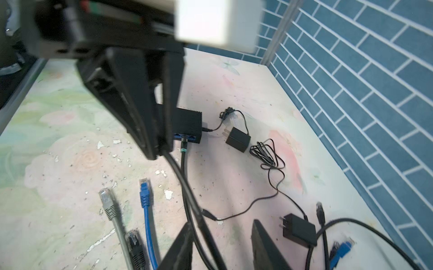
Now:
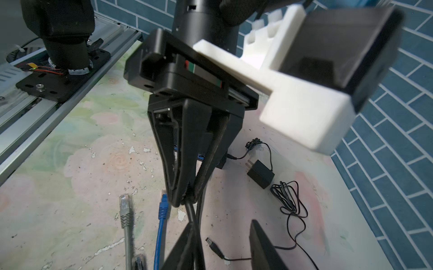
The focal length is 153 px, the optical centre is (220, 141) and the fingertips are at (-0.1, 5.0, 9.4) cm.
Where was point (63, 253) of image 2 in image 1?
[51, 259]
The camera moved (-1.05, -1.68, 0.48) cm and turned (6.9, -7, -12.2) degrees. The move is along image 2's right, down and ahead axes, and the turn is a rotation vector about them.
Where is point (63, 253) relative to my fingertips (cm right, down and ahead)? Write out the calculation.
In image 1: (51, 259)
Lens distortion: small
Corrected for the turn = (51, 259) rotated by (-6.9, 7, 12.2) degrees = (55, 236)
Disparity in y = 236 - 253 = -17 px
Pixels from centre = 236 - 141 = 95 px
Depth = (focal length × move down - pixels from centre × move ahead) / disparity = (153 × (-1.68) - 95 × 0.48) / (-17) = (-257.04 - 45.6) / (-17) = -302.64 / (-17) = 17.8 cm
Right of the camera ≈ -18.5 cm
Down from the camera ≈ 12.3 cm
From the fingertips = (right, down, depth) - fingertips = (-18.5, 12.3, 17.8) - (-0.1, 5.0, 9.4) = (-18.4, 7.3, 8.4) cm
Is that point where the fingertips would close? no
